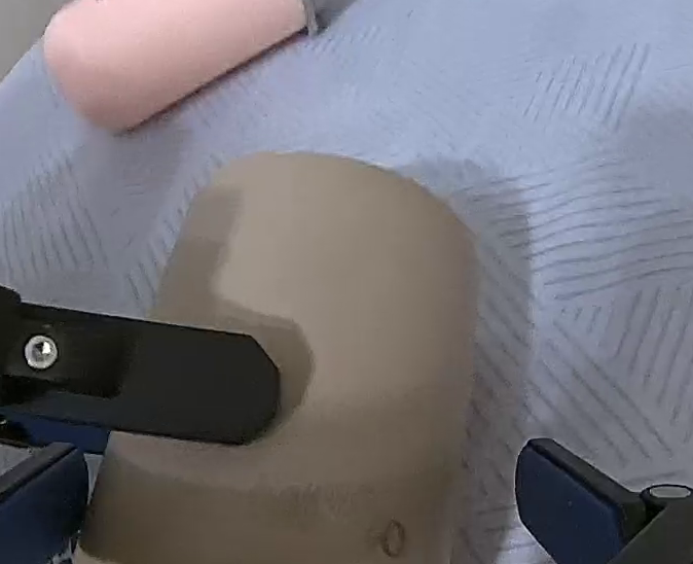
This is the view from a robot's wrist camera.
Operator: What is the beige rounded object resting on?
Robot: The beige rounded object is resting on a pale blue-grey fabric with a line pattern.
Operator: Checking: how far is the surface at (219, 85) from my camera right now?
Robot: It's roughly 31.1 cm from the lens.
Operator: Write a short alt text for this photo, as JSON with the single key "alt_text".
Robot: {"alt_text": "A robot gripper over a beige rounded object, with a pink one nearby, on patterned pale cloth"}
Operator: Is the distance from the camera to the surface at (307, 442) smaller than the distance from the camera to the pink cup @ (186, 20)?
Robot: Yes
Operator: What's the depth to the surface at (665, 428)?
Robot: Looks like 17.3 cm.
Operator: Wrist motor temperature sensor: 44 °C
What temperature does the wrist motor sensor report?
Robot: The wrist motor sensor reports 44 °C.
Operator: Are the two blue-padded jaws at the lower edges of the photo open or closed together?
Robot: Open, spread apart
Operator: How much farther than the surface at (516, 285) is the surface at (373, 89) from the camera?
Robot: Estimated 6.9 cm.
